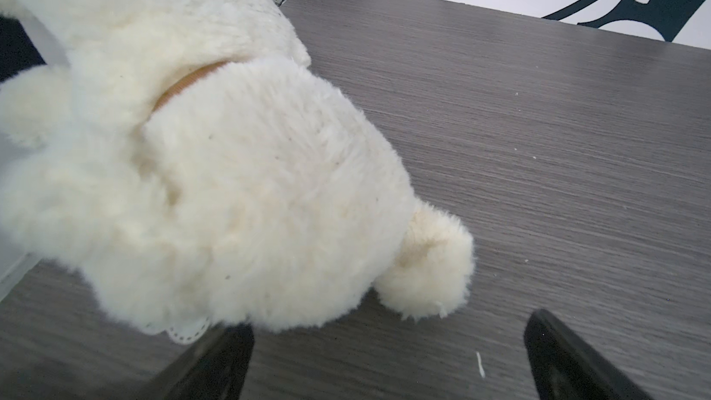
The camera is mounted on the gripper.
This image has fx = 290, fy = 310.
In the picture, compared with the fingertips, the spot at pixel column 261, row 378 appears lower.
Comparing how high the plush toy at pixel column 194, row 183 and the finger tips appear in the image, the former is higher.
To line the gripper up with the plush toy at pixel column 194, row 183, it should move 5.3 cm to the left and 4.6 cm up.
